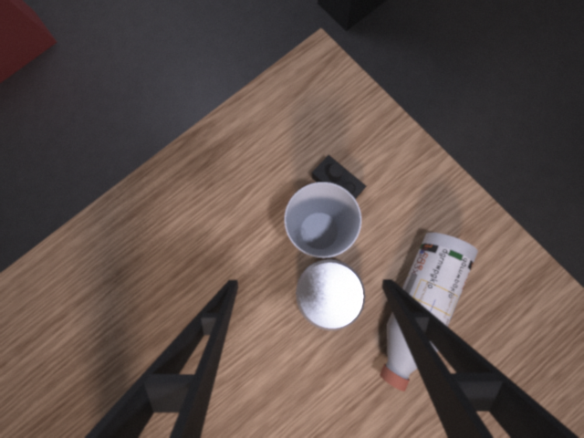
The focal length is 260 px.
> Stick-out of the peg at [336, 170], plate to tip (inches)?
Roughly 0.9 inches
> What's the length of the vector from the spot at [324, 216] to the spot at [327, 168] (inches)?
Roughly 2.6 inches
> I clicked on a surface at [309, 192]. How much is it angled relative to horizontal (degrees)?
Roughly 86 deg
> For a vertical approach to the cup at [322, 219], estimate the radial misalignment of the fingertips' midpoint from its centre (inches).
Roughly 2.2 inches
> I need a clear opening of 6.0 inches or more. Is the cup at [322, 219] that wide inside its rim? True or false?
False
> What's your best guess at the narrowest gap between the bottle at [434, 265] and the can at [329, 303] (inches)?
Roughly 1.4 inches
